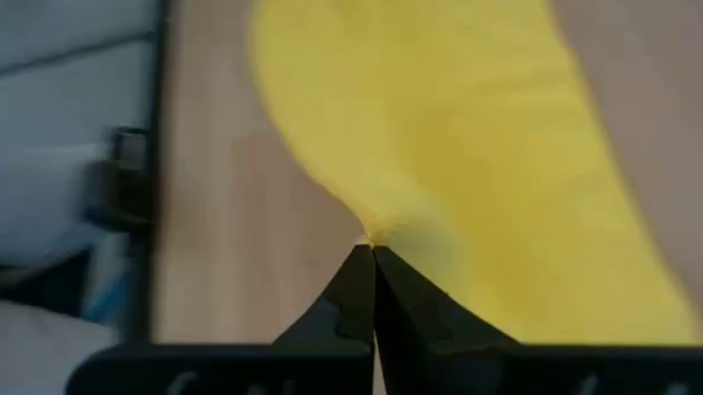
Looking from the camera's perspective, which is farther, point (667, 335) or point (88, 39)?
point (88, 39)

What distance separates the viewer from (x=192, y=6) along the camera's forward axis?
0.41m

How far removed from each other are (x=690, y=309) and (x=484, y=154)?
0.508 feet

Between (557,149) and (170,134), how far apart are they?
0.33m

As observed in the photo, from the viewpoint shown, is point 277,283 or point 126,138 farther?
point 126,138

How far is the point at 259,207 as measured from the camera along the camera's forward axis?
30.6 cm

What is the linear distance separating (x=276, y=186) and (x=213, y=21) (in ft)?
0.71

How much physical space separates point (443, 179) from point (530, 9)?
0.18 meters

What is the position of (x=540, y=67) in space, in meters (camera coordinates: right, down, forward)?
(0.155, -0.107, 0.313)

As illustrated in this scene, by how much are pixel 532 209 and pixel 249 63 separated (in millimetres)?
284

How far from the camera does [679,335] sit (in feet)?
0.74

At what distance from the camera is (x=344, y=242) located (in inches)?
11.13

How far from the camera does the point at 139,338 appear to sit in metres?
0.28

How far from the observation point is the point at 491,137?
29.4cm

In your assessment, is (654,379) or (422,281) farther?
(422,281)

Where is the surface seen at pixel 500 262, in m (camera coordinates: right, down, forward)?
(0.100, 0.044, 0.258)

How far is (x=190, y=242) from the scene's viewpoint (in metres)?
0.30

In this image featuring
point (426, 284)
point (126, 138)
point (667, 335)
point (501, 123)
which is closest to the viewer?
point (426, 284)

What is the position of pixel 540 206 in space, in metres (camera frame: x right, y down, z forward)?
(0.133, 0.006, 0.269)

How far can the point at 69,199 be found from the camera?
286 mm

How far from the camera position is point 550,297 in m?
0.24

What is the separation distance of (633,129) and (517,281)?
14.6 centimetres

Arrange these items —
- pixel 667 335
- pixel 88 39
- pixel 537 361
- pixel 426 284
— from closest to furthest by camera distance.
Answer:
1. pixel 537 361
2. pixel 426 284
3. pixel 667 335
4. pixel 88 39
